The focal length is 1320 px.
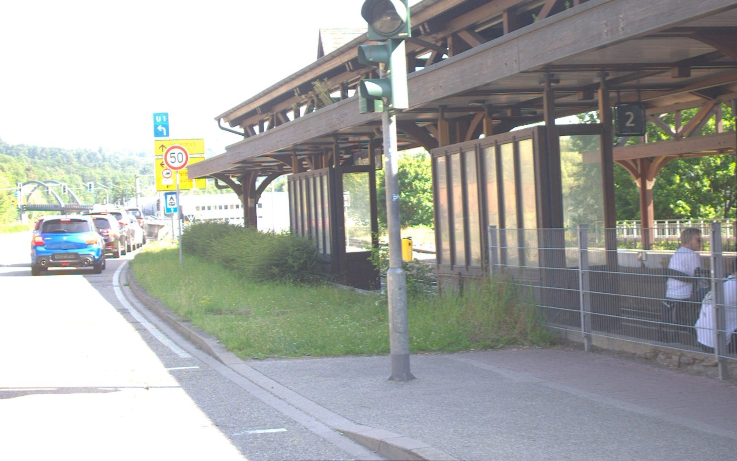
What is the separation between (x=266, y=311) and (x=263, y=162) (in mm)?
16704

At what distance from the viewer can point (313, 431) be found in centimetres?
899

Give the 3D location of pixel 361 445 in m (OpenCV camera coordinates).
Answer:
(-0.03, 1.40, 8.46)

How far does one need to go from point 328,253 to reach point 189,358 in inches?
375

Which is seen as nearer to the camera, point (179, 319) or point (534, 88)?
point (534, 88)

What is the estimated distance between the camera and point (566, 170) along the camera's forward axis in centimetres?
1465

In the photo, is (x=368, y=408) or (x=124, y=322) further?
(x=124, y=322)

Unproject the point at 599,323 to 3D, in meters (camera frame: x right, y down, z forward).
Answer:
(2.24, 0.93, 12.62)

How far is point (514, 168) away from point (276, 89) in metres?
17.7

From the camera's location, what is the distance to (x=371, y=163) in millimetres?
27001

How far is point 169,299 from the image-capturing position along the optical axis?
67.2 ft

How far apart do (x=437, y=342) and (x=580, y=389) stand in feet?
10.0

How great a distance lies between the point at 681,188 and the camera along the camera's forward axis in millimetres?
50246

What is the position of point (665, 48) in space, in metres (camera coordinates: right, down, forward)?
(2.89, -1.70, 12.72)

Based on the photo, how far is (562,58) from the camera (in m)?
12.9

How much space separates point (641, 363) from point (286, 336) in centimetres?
405

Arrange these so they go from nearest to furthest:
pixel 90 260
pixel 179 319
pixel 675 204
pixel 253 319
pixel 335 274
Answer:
pixel 253 319, pixel 179 319, pixel 335 274, pixel 90 260, pixel 675 204

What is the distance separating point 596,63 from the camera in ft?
44.7

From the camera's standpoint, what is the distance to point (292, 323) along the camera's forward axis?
15.0 meters

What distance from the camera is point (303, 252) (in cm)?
2300

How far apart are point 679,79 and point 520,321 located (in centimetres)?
398

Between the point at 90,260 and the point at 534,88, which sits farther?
the point at 90,260

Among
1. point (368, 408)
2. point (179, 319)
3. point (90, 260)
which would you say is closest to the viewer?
point (368, 408)
